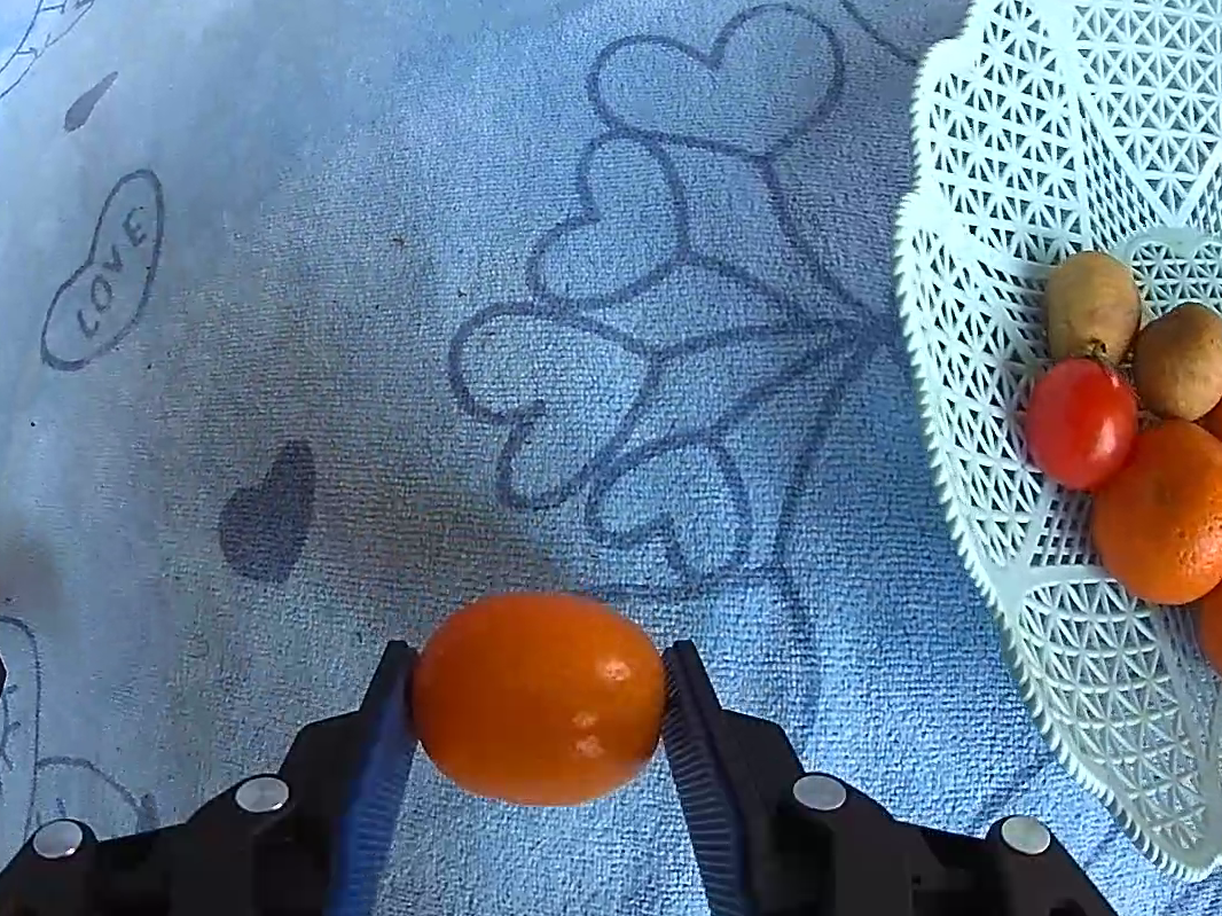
> For a narrow frame that holds only half the photo, right or left, which half should go in so the part of the cloth @ (337, 217) is included?
Left.
> To push the cloth @ (337, 217) off the farther of the photo's left and right edges, which side of it do I poke, right or left?
Left.
